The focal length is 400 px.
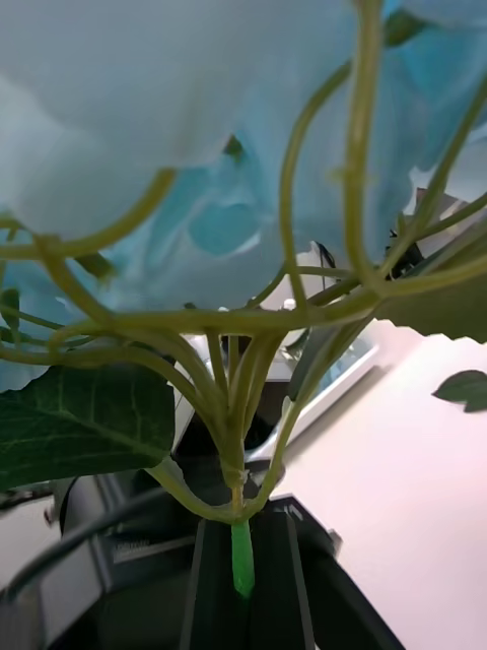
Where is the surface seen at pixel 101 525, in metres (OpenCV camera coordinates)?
(-0.049, 0.071, 0.141)

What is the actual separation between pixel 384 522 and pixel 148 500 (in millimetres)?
365

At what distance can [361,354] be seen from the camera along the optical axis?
0.709 meters

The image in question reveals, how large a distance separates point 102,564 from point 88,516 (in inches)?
1.53

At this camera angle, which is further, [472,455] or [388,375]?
[388,375]

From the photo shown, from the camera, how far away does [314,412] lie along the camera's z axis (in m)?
0.635

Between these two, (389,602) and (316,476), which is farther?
(316,476)

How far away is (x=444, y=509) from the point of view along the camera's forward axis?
0.398 metres

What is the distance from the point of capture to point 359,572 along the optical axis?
393 mm

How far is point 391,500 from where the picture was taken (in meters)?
0.444

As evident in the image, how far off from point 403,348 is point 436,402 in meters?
0.171

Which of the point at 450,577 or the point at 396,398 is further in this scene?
the point at 396,398

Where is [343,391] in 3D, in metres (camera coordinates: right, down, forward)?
(0.173, 0.107, 0.656)

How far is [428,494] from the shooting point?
42.3 cm

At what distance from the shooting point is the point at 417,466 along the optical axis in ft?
1.516

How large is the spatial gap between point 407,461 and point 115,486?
16.32 inches

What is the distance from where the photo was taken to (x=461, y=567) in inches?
13.56

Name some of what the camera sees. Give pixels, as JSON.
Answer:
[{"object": "branching green stalks", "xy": [238, 406]}]
